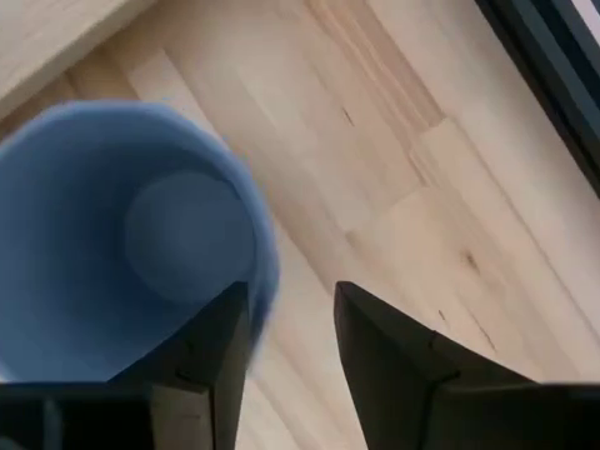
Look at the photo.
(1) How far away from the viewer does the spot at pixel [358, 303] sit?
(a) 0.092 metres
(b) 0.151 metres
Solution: a
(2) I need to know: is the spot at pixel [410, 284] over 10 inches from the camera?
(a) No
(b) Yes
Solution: a
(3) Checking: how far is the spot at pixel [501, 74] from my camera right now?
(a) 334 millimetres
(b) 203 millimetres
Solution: b
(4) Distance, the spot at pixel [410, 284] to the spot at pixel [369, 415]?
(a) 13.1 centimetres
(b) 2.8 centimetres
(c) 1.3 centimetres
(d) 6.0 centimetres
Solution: a
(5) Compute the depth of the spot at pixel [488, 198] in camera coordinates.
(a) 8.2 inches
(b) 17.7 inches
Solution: a
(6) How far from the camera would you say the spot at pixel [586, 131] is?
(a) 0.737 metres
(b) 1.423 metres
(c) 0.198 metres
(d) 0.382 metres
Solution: c
